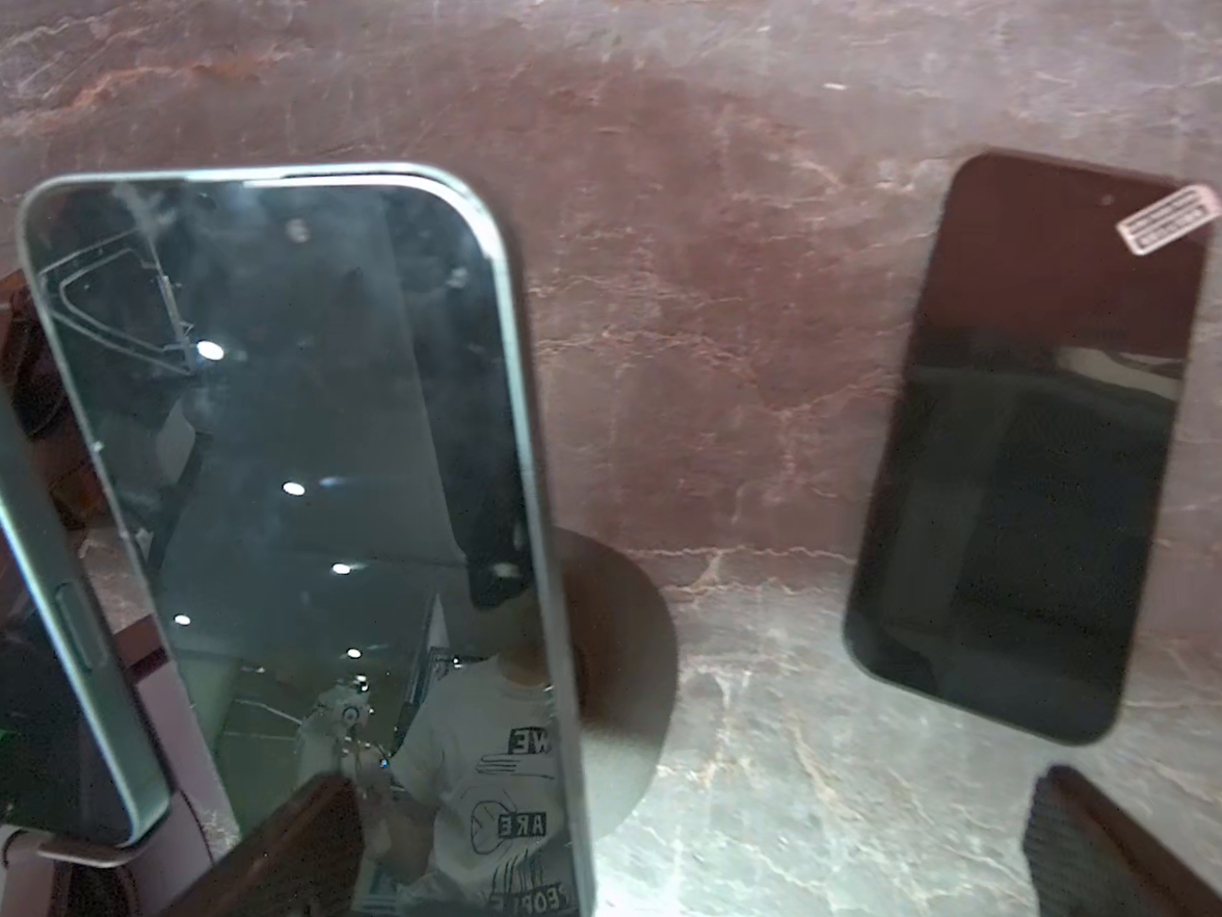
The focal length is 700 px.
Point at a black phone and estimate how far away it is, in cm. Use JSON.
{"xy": [1044, 362], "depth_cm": 19.7}
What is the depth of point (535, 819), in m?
0.128
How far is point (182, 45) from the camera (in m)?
0.272
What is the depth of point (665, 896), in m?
0.191
